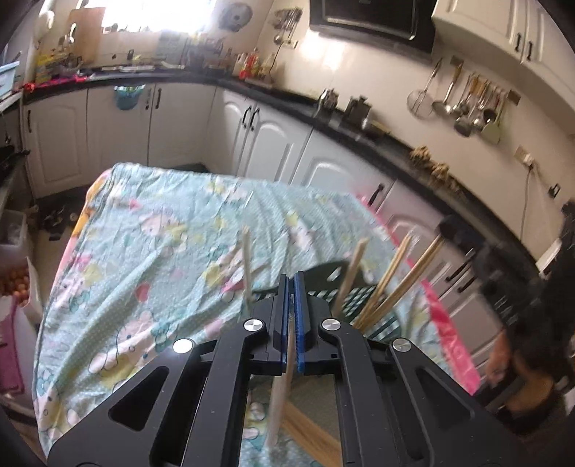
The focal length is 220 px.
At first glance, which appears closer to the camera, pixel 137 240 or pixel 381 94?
pixel 137 240

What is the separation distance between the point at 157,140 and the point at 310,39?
130.4 cm

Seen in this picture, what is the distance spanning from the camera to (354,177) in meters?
0.777

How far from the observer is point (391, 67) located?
93.6 centimetres

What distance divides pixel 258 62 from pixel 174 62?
2.206 ft

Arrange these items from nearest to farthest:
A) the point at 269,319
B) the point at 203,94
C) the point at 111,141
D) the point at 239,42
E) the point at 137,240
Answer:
the point at 269,319, the point at 137,240, the point at 111,141, the point at 203,94, the point at 239,42

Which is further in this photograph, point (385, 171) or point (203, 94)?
point (203, 94)

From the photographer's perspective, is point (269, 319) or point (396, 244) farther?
point (396, 244)

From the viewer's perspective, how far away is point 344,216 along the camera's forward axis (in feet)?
1.981

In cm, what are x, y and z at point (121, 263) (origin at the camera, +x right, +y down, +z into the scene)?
(-25.7, 4.9, 27.8)

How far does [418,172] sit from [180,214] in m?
0.827

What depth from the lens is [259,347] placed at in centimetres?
7.3

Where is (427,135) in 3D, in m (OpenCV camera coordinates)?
(0.756, -0.522, 0.953)

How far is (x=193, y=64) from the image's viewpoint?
4.108 ft

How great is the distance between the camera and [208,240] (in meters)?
0.382

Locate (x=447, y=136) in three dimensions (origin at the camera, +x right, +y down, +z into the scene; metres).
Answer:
(0.841, -0.506, 0.875)

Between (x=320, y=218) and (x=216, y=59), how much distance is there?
5.570ft

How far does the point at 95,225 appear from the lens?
30.2 cm

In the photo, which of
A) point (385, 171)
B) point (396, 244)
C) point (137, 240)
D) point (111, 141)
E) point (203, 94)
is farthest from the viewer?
point (203, 94)

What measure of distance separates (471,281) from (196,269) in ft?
2.569

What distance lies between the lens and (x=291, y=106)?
0.861 metres

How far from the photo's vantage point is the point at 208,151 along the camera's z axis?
142.3 cm

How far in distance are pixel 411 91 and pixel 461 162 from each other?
1.557 feet
